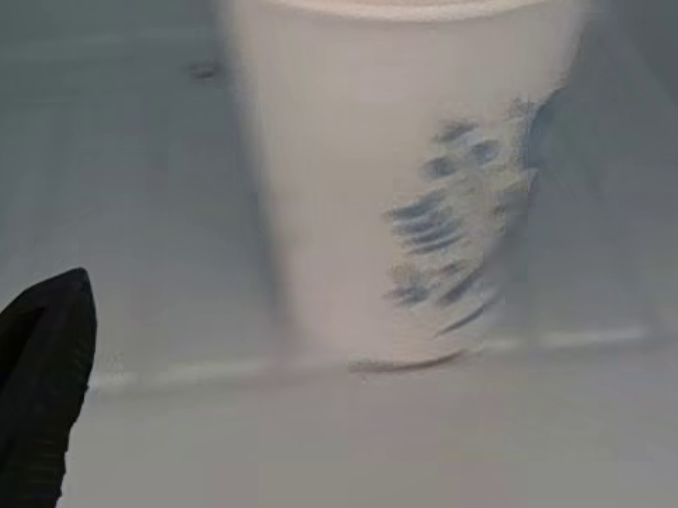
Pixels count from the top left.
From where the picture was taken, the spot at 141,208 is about 0.268 meters away.
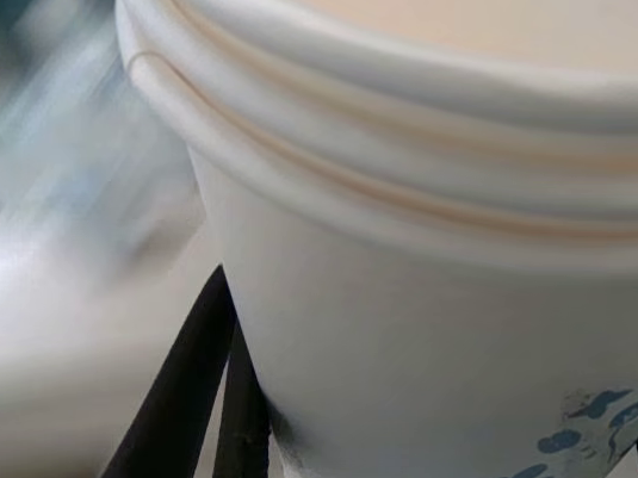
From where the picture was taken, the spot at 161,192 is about 0.794 meters away.
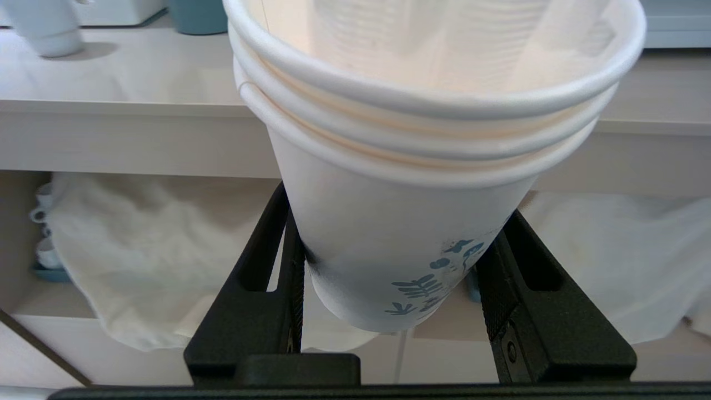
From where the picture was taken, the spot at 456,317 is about 0.735 meters away.
